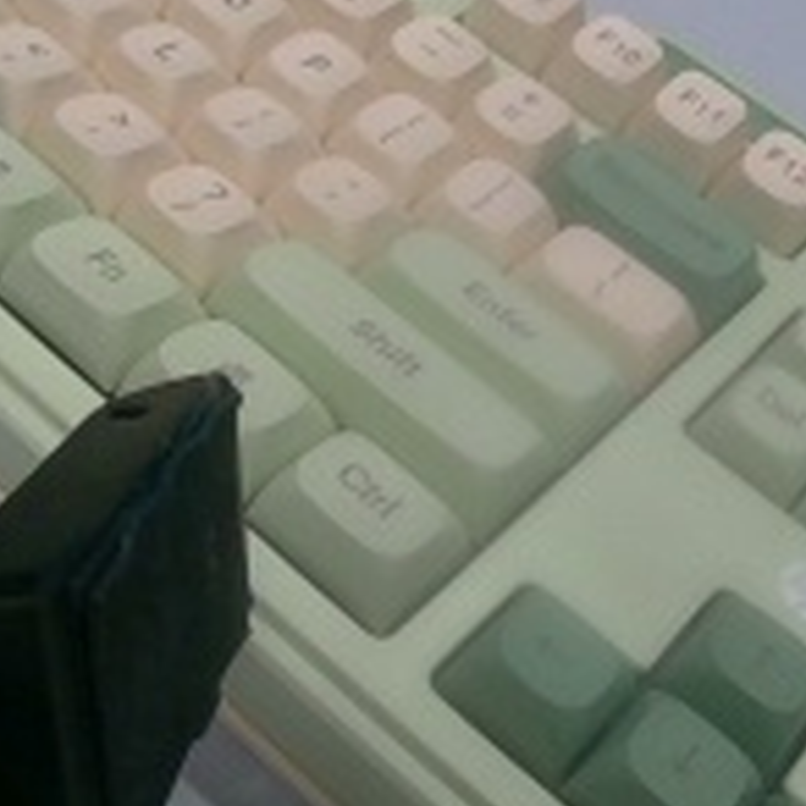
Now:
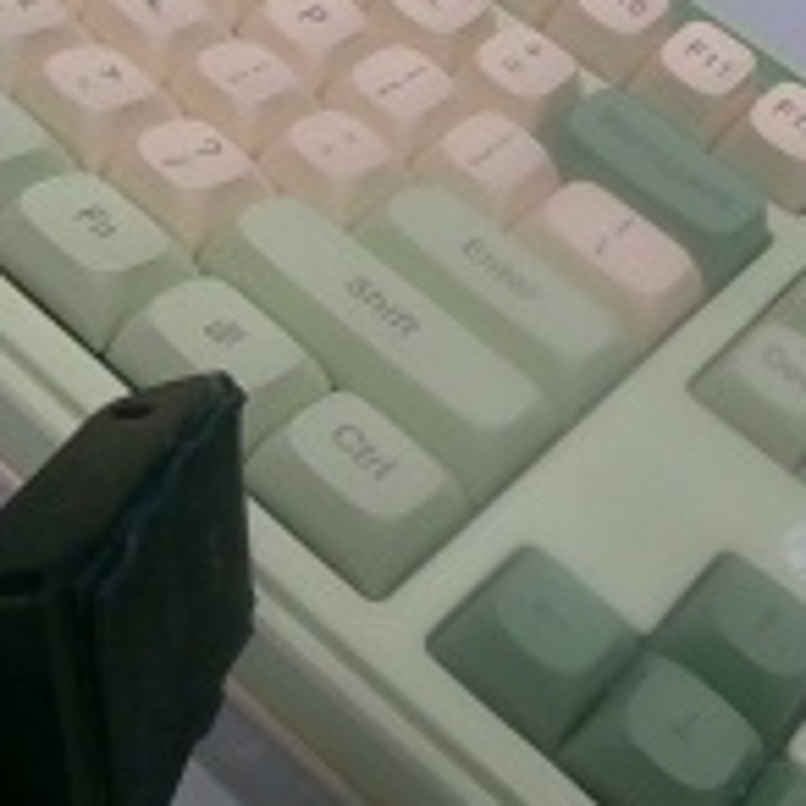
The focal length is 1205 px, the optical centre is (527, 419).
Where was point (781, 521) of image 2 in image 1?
[775, 559]
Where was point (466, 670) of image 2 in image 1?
[469, 705]
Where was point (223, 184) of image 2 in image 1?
[230, 229]
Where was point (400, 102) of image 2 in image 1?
[401, 147]
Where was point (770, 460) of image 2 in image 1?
[764, 500]
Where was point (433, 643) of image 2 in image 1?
[437, 678]
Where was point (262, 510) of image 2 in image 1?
[265, 544]
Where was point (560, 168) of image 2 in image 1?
[557, 213]
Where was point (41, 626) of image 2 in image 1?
on the gripper
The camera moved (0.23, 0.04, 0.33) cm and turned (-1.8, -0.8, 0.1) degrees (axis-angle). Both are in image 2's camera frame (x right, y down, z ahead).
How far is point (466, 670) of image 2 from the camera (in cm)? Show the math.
Match in image 1: (469, 705)
Lens distortion: small
With the camera's turn undone = (469, 705) rotated by (1.8, 0.8, -0.1) degrees = (487, 665)
Parallax in x = 487 - 466 = 21 px
Pixels from centre = 487 - 527 = -40 px
Depth = (focal length · move right - pixels from centre · move ahead) / parallax = (1205 · 0.23 - (-40) · 0.33) / 21 = (277.15 - (-13.2)) / 21 = 290.35 / 21 = 13.8 cm
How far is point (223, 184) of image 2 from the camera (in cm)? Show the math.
Match in image 1: (230, 229)
Lens distortion: small
With the camera's turn undone = (230, 229) rotated by (1.8, 0.8, -0.1) degrees = (246, 191)
Parallax in x = 246 - 223 = 23 px
Pixels from centre = 246 - 527 = -281 px
Depth = (focal length · move right - pixels from centre · move ahead) / parallax = (1205 · 0.23 - (-281) · 0.33) / 23 = (277.15 - (-92.73)) / 23 = 369.88 / 23 = 16.1 cm
